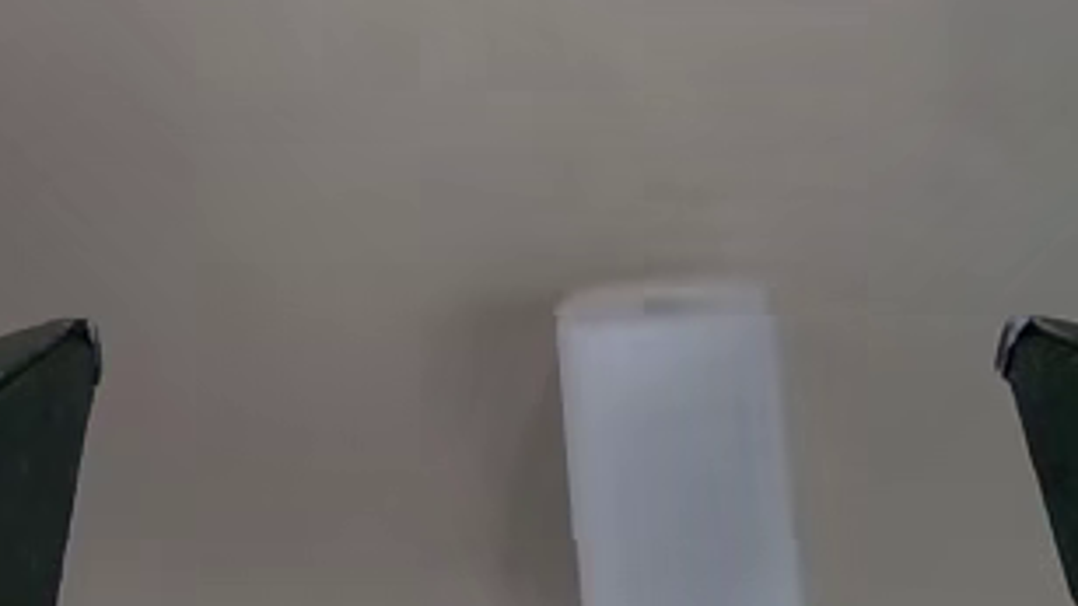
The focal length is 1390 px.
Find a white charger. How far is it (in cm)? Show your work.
Pixel: (687, 523)
Opposite edges: (578, 571), (801, 548)
Span in pixels = sqrt((801 - 578)^2 + (571 - 548)^2) = 224 px
Physical span ≈ 2.3 cm
Distance = focal length * physical span / span in pixels = 1390 * 2.3 / 224 = 14.3 cm
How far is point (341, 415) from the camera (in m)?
0.17
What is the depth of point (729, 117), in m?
0.16
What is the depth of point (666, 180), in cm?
15.8
